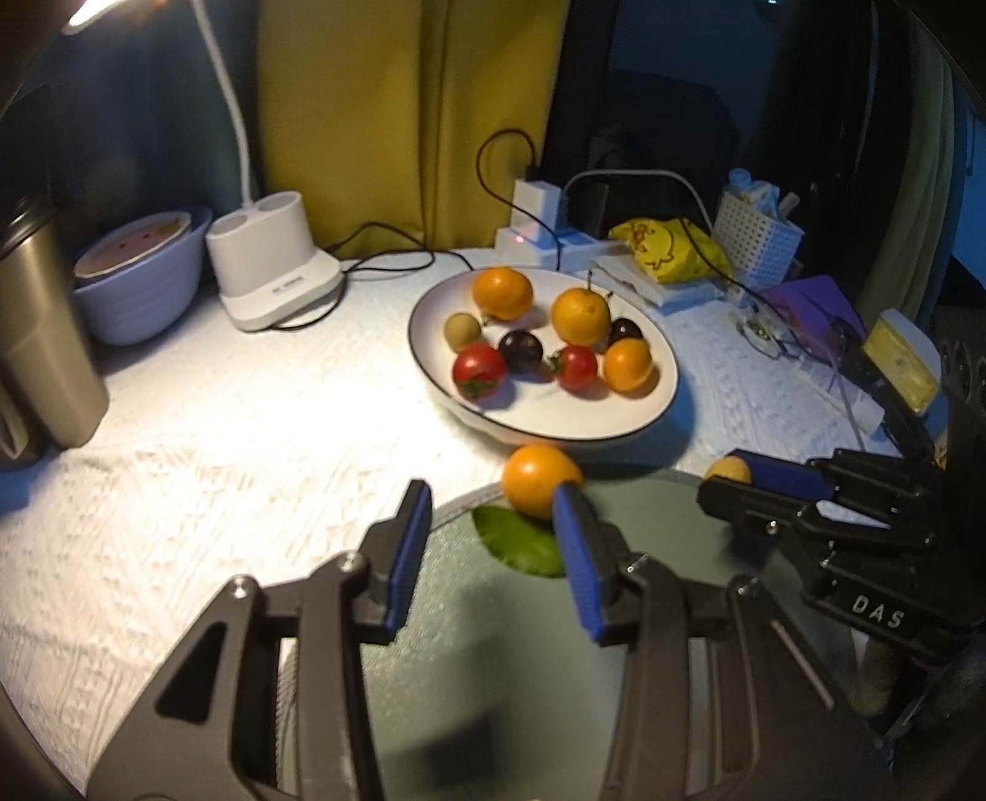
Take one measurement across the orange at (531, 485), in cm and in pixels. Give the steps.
Actual span: about 3.2 cm
Edges: (513, 506), (563, 452)
Span in pixels = sqrt((563 - 513)^2 + (506 - 452)^2) = 74 px
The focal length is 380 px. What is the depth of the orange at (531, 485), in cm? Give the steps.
Depth = focal length * actual span / span in pixels = 380 * 3.2 / 74 = 16.4 cm
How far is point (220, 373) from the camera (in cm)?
21.2
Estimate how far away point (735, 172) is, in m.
0.344
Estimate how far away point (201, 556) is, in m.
0.130
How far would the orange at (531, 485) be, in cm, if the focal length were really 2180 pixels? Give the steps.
Depth = focal length * actual span / span in pixels = 2180 * 3.2 / 74 = 94.3 cm
